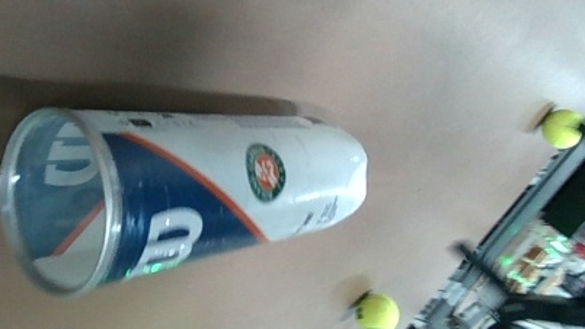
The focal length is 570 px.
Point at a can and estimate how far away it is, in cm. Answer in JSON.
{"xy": [114, 195], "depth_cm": 20.5}
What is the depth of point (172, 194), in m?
0.227
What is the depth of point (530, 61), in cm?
69.1
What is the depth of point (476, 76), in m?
0.591
